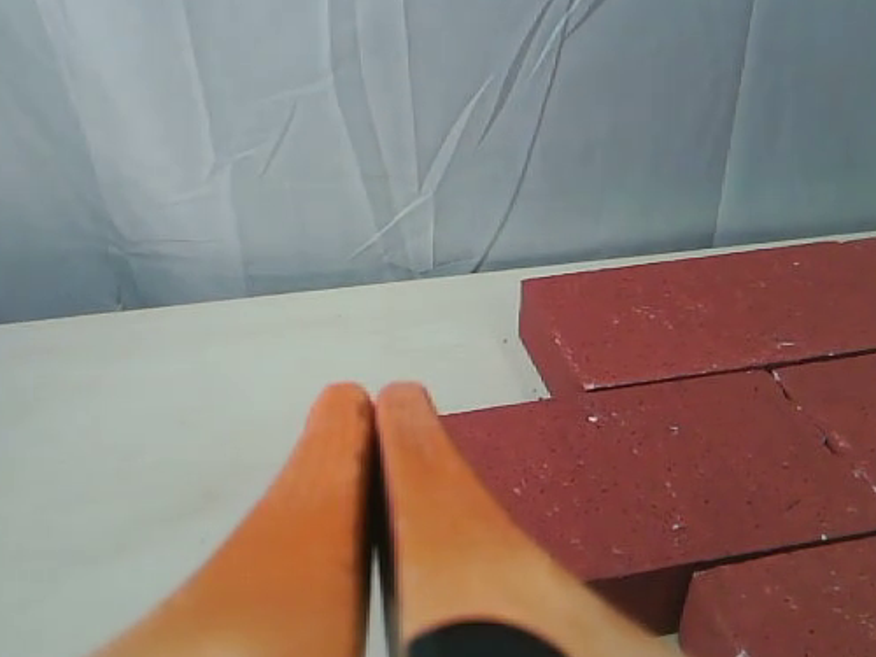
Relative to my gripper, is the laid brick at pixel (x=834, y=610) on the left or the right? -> right
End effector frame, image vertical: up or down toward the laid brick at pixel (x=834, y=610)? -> I'd say down.
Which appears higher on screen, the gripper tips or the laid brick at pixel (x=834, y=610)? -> In the frame, the gripper tips appear higher than the laid brick at pixel (x=834, y=610).
